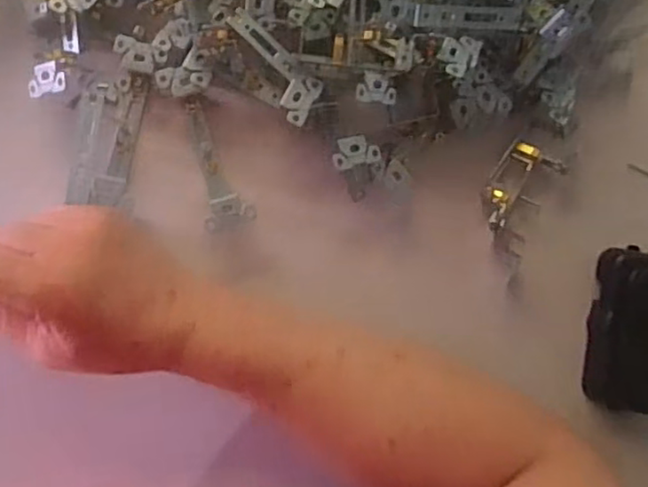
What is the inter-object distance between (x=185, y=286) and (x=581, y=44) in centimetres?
32.8

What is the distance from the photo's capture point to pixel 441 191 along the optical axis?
441 mm

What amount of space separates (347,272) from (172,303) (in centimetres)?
12.8

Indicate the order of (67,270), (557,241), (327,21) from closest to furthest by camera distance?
(67,270) → (327,21) → (557,241)

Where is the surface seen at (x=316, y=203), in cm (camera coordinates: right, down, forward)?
(-0.6, -2.8, 44.0)

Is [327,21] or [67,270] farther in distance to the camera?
[327,21]

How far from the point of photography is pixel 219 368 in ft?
1.214

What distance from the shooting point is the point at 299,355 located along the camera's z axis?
38.1cm

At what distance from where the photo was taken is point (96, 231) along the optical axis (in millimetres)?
358

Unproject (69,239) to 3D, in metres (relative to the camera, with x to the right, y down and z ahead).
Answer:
(-0.140, -0.003, 0.350)

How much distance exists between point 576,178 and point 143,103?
0.305 meters

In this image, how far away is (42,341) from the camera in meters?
0.354

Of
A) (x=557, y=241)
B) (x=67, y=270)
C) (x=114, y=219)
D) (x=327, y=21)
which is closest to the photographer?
(x=67, y=270)

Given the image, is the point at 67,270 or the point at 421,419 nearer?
the point at 67,270

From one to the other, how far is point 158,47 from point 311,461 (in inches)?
10.48

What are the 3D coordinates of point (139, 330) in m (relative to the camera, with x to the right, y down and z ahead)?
(-0.101, 0.046, 0.355)

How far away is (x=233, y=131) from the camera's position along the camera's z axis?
0.422 m

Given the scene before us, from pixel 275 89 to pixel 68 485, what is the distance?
0.915 ft

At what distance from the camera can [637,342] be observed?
1.529 ft

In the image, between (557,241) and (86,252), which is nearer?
(86,252)

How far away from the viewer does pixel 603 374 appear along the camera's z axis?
46.9 centimetres

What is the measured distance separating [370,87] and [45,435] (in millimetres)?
296

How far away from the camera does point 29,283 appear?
1.071 ft
